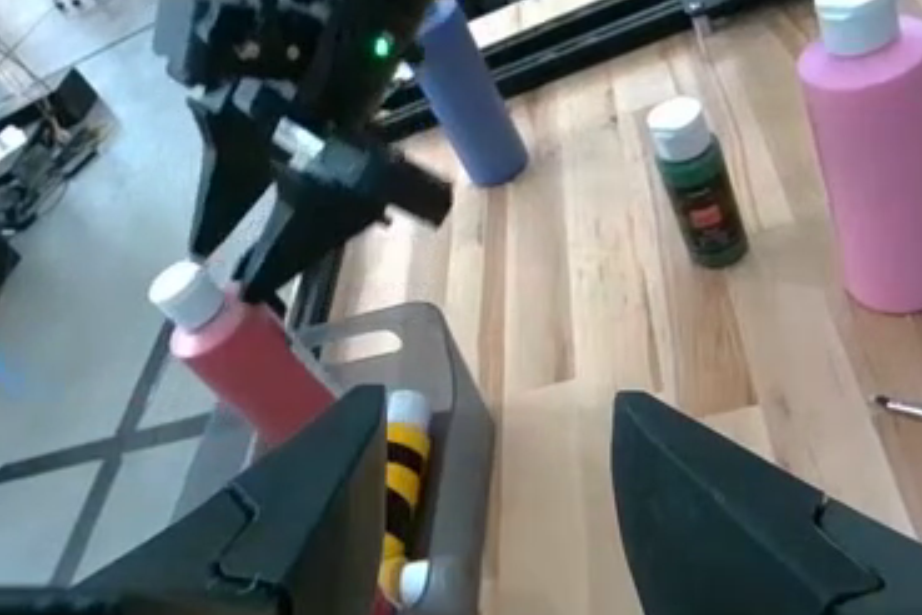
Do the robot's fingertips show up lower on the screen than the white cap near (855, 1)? Yes.
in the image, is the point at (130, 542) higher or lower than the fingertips The point at (130, 542) is lower in the image.
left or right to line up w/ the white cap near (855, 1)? Right, no doubt.
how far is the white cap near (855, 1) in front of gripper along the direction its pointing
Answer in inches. Approx. 8.8 in.
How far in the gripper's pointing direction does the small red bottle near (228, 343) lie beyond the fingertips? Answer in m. It's 0.211 m.
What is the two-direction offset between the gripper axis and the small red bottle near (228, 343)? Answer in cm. It's 9.4 cm to the left and 7.6 cm down in the gripper's frame.
